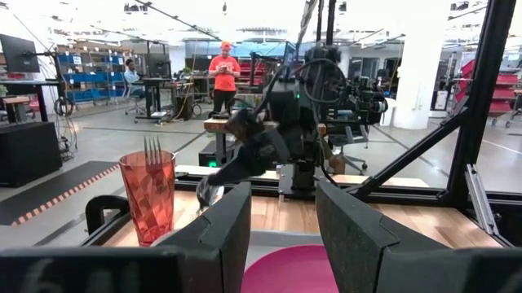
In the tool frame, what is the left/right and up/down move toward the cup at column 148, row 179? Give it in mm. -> left by 201 millimetres / down by 141 millimetres
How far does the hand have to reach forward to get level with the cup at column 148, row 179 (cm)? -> 29.5 centimetres
